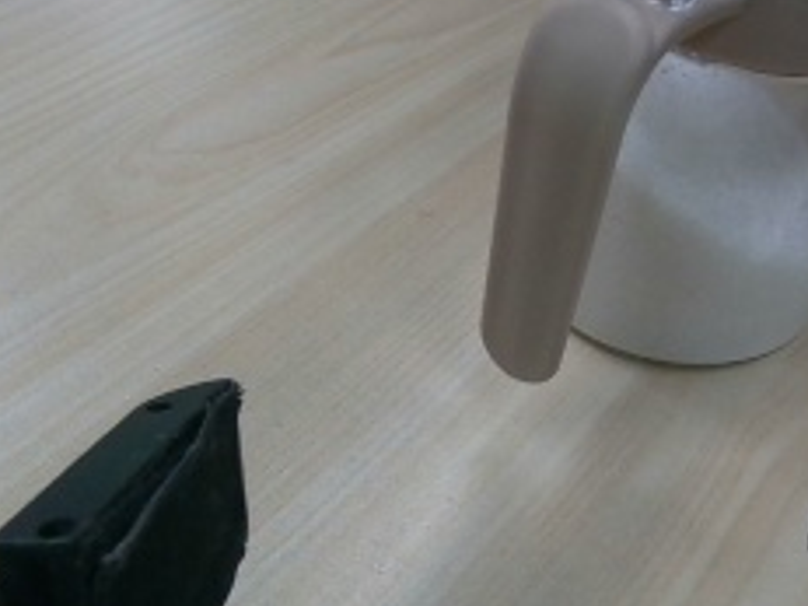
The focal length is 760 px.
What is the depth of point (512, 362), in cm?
14.4
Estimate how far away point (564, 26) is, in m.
0.104
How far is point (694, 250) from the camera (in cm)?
15.4
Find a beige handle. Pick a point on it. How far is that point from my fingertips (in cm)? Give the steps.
Where the fingertips would meet: at (537, 415), depth ≈ 11.4 cm
Beige handle: at (603, 36), depth ≈ 10.2 cm
Ahead = object depth − fingertip depth = 10.2 − 11.4 = -1.2 cm
Right of the fingertips ≈ 0.8 cm
Down from the fingertips ≈ -5.2 cm
Straight-line distance = √(ahead² + right² + down²) = √((-1.2)² + 0.8² + (-5.2)²) = 5.4 cm
